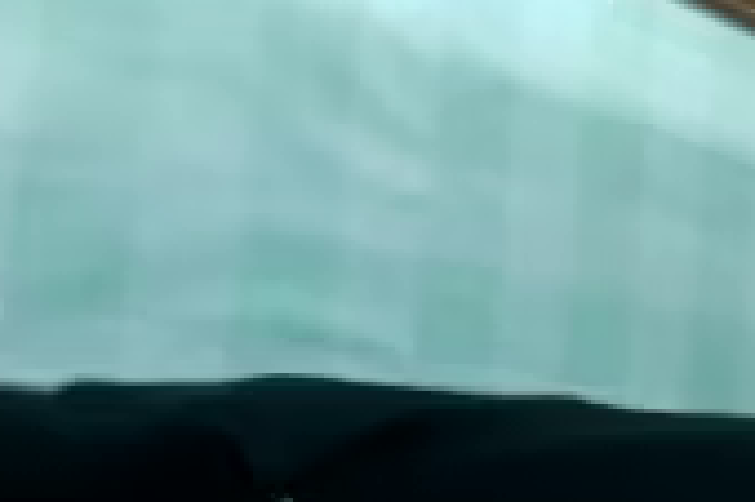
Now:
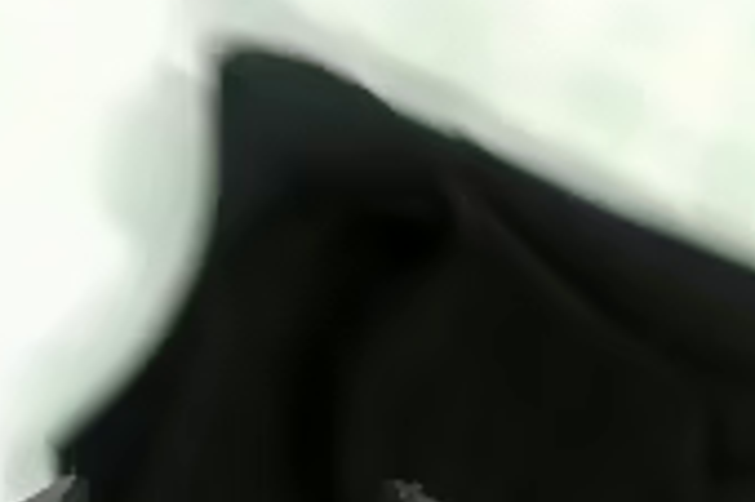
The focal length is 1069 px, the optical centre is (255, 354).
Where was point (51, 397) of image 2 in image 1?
out of view
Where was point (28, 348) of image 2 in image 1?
out of view
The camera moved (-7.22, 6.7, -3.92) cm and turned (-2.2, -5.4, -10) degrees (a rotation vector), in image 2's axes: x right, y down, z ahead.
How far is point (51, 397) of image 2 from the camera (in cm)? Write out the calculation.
Match in image 1: out of view, so can't triangulate
Depth by eye ≈ 31.4 cm
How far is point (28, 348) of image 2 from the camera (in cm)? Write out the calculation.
Match in image 1: out of view, so can't triangulate
Depth by eye ≈ 30.7 cm
